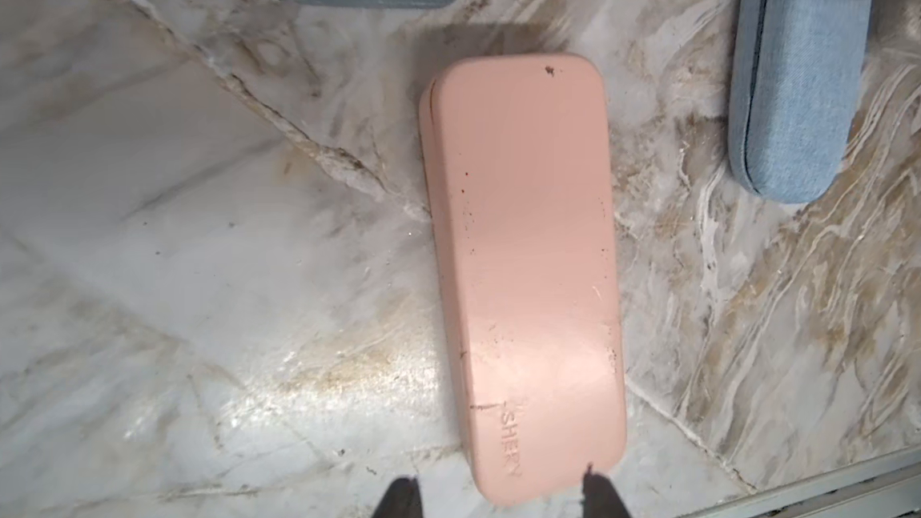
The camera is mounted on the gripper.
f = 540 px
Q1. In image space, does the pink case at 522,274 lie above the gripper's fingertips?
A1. yes

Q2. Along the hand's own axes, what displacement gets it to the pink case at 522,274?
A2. right by 0.007 m; down by 0.027 m; forward by 0.103 m

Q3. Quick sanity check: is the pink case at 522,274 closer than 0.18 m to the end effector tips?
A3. yes

